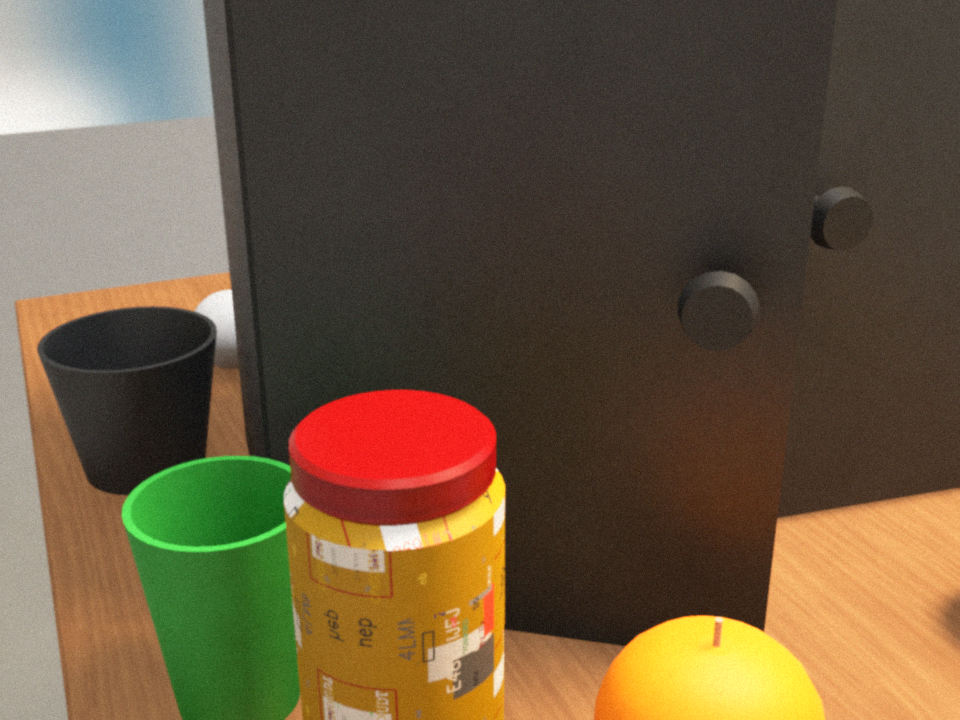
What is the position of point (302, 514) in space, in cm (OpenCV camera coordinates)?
(-5.2, 4.5, 33.3)

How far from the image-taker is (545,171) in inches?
16.17

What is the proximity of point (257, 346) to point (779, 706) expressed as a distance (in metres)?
0.251

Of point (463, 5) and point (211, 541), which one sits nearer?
point (463, 5)

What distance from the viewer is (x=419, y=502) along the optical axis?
1.045 feet

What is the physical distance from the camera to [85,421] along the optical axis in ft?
1.914

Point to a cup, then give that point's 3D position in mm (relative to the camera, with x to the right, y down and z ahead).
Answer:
(220, 588), at (-91, 80, 401)

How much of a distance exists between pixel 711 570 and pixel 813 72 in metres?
0.199

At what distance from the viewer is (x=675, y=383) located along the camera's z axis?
0.432 m

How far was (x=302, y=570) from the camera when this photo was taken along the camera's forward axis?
338 mm

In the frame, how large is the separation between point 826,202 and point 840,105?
0.046 metres

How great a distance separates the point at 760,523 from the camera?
447 mm

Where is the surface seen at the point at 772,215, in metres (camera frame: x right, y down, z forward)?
(0.102, -0.050, 0.398)

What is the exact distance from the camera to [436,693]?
34.3cm

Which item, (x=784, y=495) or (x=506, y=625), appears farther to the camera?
(x=784, y=495)

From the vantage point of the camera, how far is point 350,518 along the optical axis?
321mm

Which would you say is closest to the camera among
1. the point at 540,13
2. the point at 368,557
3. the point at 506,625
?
the point at 368,557

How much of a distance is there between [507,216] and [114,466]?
288 millimetres
